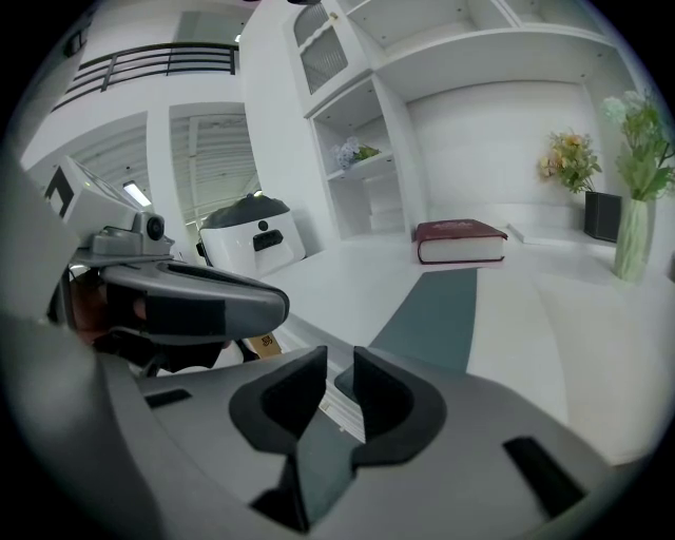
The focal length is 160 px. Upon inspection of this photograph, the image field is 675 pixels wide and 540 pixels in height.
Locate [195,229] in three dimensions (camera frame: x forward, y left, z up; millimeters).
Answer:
(3743, 4347, 1231)

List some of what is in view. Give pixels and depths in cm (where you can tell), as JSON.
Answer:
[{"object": "teal strip", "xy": [435, 306], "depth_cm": 16.6}, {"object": "vase", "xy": [631, 248]}]

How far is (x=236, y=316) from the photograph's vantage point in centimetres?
7.4

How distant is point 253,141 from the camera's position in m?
1.201

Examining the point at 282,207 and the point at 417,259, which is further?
the point at 282,207

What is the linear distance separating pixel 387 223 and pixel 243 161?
12.413 feet

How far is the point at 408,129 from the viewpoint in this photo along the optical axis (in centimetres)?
40.5

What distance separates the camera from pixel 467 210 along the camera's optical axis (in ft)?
1.504

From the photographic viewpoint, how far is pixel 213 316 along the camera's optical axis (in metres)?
0.065

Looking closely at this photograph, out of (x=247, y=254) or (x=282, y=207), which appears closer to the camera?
(x=247, y=254)

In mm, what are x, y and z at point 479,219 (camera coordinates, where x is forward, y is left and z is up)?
(439, -486, 177)

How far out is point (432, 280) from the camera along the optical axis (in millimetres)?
220

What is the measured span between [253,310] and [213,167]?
411.6cm

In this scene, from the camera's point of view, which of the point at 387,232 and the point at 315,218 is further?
the point at 315,218

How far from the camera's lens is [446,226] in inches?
13.09

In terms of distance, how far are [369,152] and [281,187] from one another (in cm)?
97.7

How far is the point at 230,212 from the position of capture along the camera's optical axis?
65.7 centimetres

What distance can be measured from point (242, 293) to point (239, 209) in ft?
2.649
